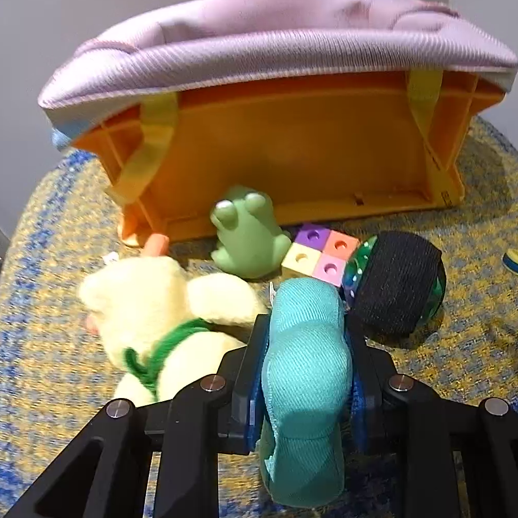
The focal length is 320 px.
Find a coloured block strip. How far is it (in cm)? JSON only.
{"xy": [330, 267], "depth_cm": 20.3}
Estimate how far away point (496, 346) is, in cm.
17.3
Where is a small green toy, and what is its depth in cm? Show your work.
Position in the image: (253, 246)
Opposite edges: (225, 196), (264, 275)
Span in the image = √((264 - 225)² + (275 - 196)²) = 88 px
Real span ≈ 5.8 cm
Distance = focal length × real span / span in the image = 320 × 5.8 / 88 = 21.1 cm
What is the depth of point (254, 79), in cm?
13.1
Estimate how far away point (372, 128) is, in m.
0.190
